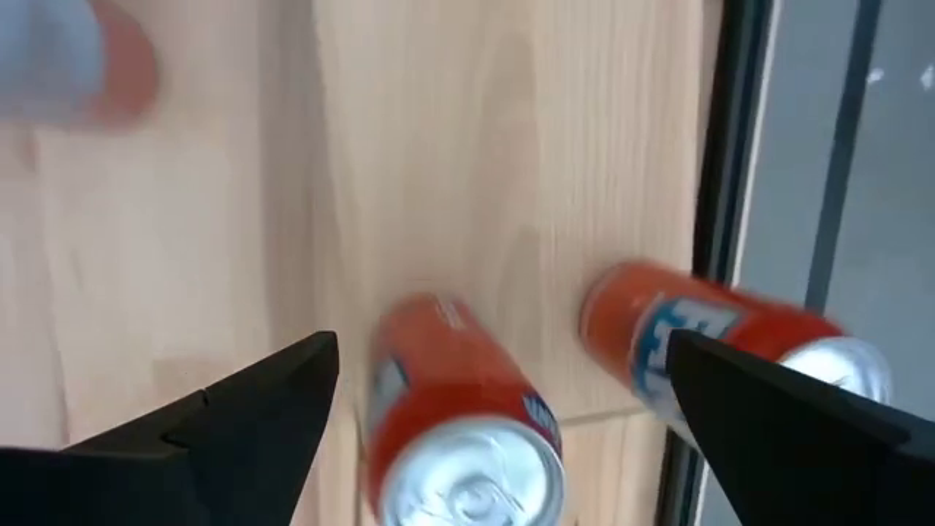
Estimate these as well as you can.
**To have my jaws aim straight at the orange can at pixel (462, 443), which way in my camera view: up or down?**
Shift down.

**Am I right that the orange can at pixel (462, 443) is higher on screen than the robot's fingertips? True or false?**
False.

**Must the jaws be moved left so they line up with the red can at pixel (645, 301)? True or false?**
false

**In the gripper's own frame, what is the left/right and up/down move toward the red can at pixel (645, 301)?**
It's 68 mm right and 32 mm down in the gripper's frame.

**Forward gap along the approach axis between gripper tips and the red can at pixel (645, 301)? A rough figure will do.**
94 mm more.

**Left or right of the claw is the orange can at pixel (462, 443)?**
Left for the orange can at pixel (462, 443).

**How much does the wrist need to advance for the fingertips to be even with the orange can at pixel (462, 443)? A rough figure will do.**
7 mm more.

